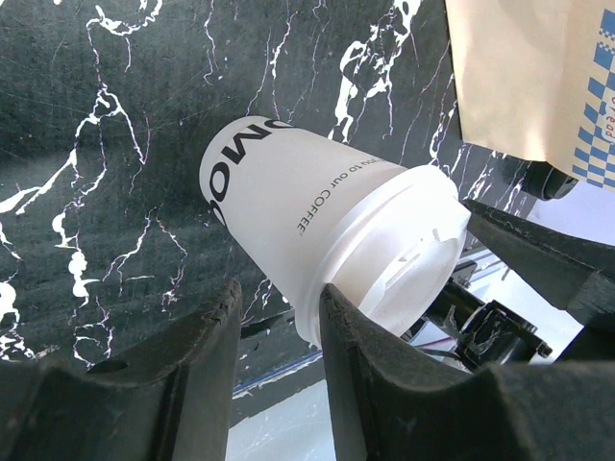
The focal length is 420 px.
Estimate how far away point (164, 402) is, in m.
0.055
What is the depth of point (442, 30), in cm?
29.3
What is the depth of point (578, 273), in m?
0.144
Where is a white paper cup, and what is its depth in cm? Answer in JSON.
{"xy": [347, 220], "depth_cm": 14.1}
